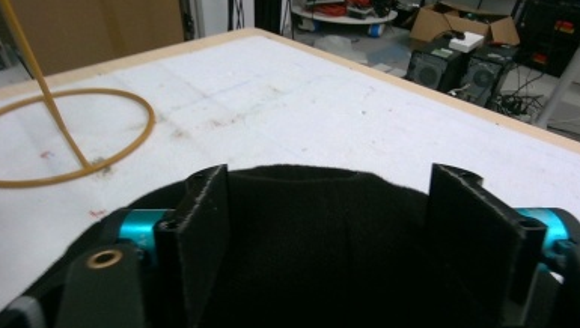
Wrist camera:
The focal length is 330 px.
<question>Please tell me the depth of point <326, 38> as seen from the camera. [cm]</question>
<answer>259.0cm</answer>
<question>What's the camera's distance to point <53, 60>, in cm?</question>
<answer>148.1cm</answer>
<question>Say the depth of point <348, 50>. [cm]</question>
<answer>241.7cm</answer>
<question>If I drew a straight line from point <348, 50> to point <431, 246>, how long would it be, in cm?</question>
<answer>250.0cm</answer>
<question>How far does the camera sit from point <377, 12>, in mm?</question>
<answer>2743mm</answer>
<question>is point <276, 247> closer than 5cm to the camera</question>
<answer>No</answer>
